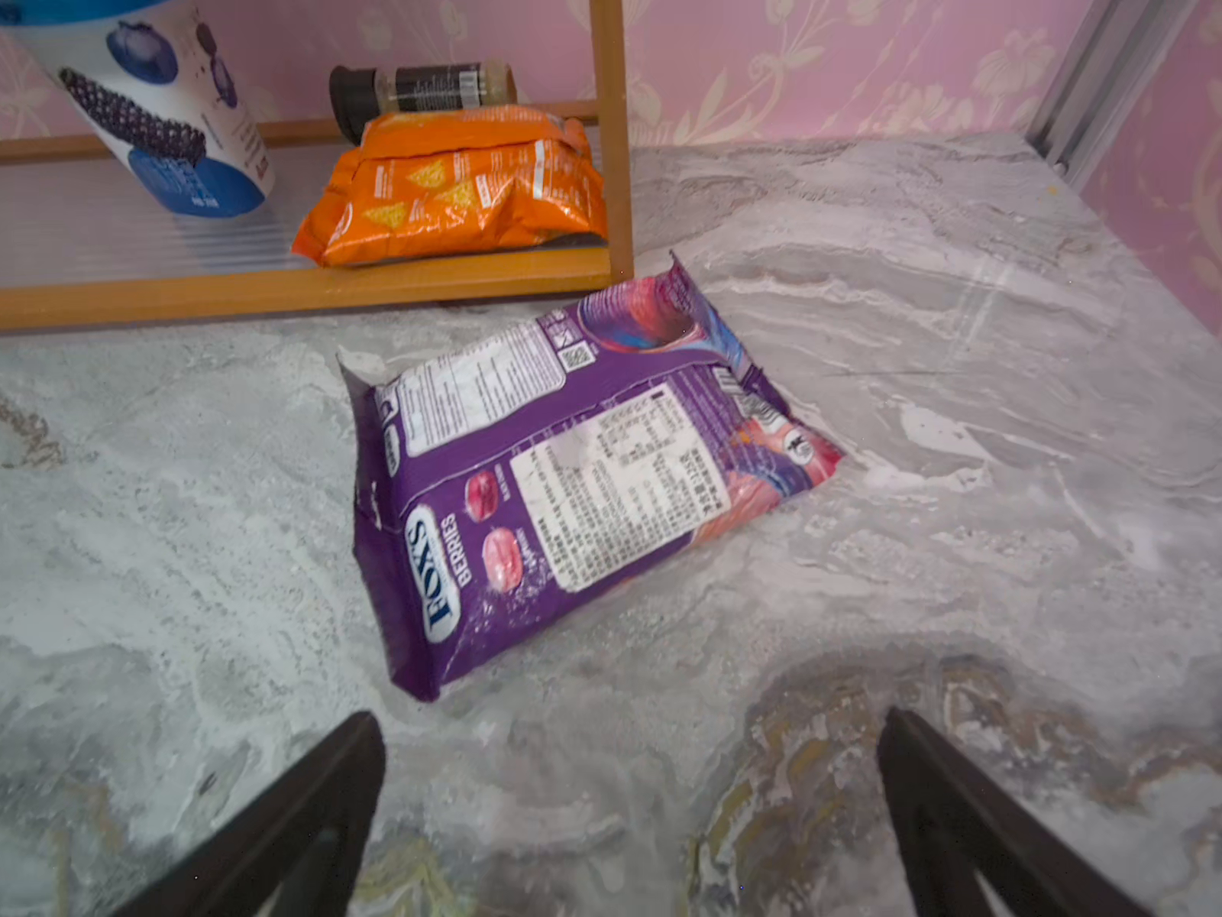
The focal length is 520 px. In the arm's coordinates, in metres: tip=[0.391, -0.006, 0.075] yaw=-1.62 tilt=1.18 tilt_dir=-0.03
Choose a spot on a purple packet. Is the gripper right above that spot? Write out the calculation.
Purple packet: at (577, 447)
Going straight down, the gripper lands at: (638, 803)
Offset right in the picture: about -0.018 m
Offset up in the picture: about 0.087 m
Picture right, in the arm's axes = (cos(yaw), sin(yaw)) = (cos(-1.62), sin(-1.62)) = (-0.049, -0.999)
Picture up, in the arm's axes = (-sin(yaw), cos(yaw)) = (0.999, -0.049)
Move = offset right * picture right + offset up * picture up = -0.018 * (-0.049, -0.999) + 0.087 * (0.999, -0.049) = (0.088, 0.014) m
New position = tip + move = (0.391, -0.006) + (0.088, 0.014) = (0.479, 0.008) m
Distance to move = sqrt(0.088^2 + 0.014^2) = 0.089 m
Lined up (within 0.02 m)? 0.089 >= 0.02, so no
